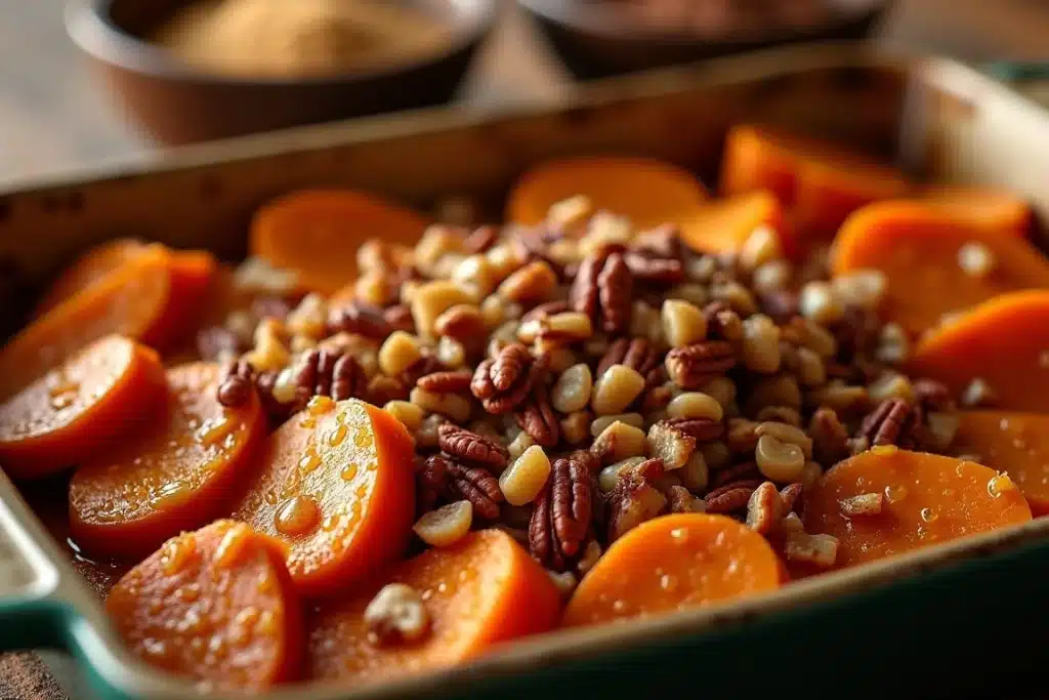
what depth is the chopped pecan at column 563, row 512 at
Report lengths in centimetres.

Around 39.3 centimetres.

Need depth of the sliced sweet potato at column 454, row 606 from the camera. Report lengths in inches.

That's 14.7 inches.

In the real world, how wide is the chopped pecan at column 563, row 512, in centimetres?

1.3 centimetres wide.

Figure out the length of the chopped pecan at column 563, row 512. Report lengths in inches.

Roughly 1.0 inches at its longest.

